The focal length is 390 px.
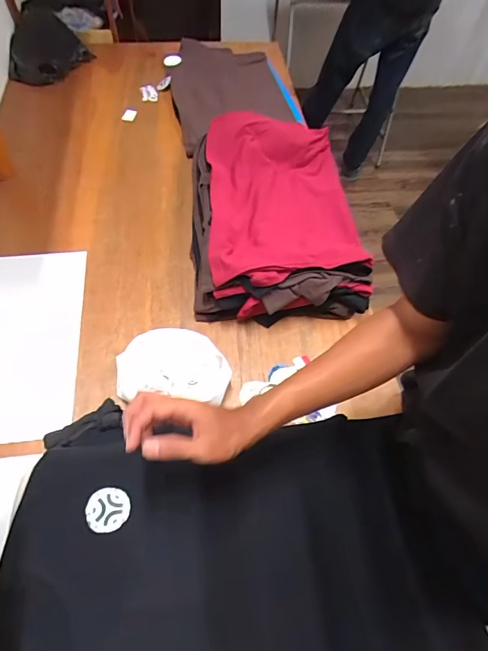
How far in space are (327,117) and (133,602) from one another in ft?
8.411

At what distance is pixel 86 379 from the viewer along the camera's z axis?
743 mm

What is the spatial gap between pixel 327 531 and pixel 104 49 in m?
1.558

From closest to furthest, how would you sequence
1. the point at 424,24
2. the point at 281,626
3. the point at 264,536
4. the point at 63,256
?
the point at 281,626 < the point at 264,536 < the point at 63,256 < the point at 424,24

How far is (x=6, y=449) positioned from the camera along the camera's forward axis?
2.187 feet

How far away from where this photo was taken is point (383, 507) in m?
0.690

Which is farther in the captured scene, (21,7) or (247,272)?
(21,7)

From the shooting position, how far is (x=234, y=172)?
0.938m

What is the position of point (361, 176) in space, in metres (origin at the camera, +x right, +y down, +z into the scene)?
(0.721, -0.914, 2.422)

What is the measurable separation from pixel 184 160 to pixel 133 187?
16.8 cm

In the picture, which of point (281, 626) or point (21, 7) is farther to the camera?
point (21, 7)

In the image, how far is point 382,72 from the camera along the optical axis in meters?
2.082

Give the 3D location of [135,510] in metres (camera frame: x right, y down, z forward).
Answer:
(-0.170, 0.290, 0.618)

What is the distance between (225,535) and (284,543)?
103 mm

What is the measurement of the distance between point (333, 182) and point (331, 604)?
0.887 metres

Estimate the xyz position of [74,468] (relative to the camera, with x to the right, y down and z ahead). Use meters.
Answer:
(-0.250, 0.211, 0.584)

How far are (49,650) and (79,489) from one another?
0.609ft

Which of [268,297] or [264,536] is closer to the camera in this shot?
[264,536]

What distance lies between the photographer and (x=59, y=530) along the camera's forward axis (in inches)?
21.74

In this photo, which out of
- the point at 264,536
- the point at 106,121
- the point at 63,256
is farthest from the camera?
the point at 106,121

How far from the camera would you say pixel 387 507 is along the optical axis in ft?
2.260

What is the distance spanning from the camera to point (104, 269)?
866 mm

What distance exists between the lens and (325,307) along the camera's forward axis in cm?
82.5
